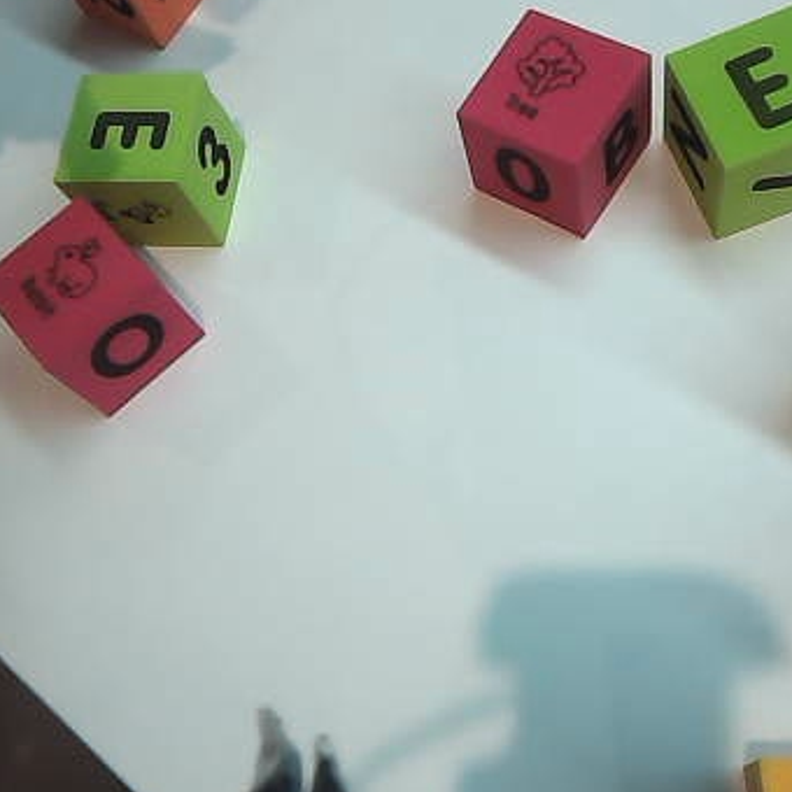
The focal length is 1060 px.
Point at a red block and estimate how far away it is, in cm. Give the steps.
Position in the image: (94, 303)
Endpoints: (30, 238), (150, 380)
Span in the image = sqrt((150 - 30)**2 + (380 - 238)**2) = 186 px
Actual span ~ 6.9 cm
Distance from the camera = focal length * actual span / span in the image = 1060 * 6.9 / 186 = 39.3 cm
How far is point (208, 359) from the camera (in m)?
0.419
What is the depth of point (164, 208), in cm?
41.3
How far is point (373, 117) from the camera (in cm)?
44.7
